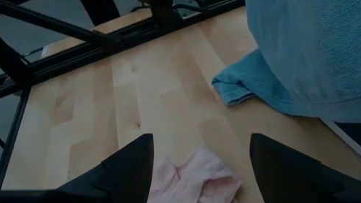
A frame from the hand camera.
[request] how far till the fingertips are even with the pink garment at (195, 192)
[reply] Still 13.4 centimeters.
